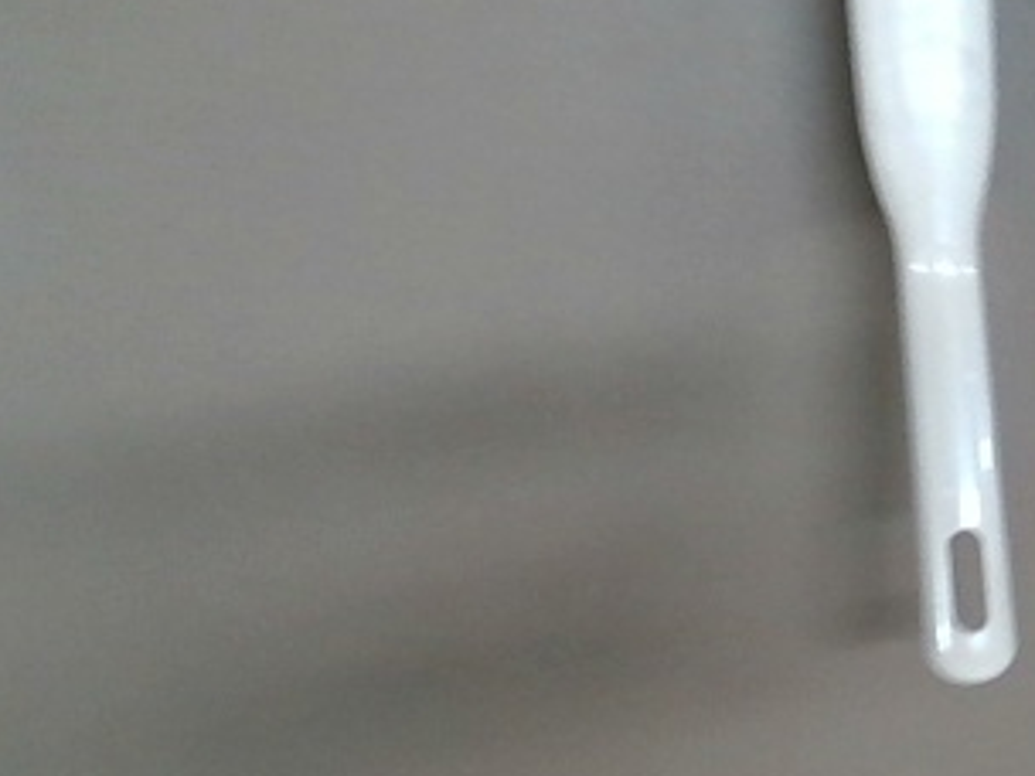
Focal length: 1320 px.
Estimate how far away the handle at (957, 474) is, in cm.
38.8
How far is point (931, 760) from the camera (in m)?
0.463
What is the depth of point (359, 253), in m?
0.424
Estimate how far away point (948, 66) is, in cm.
36.5
